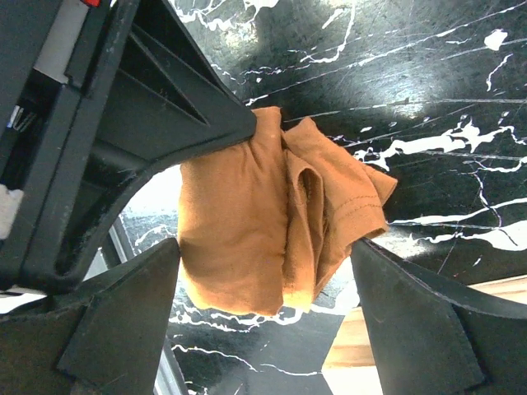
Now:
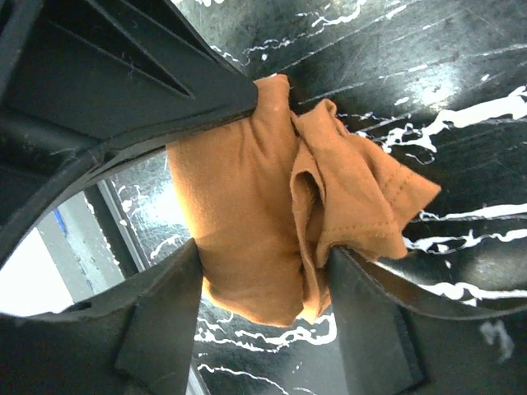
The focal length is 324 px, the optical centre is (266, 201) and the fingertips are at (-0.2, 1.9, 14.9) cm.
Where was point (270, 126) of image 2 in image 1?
[266, 148]
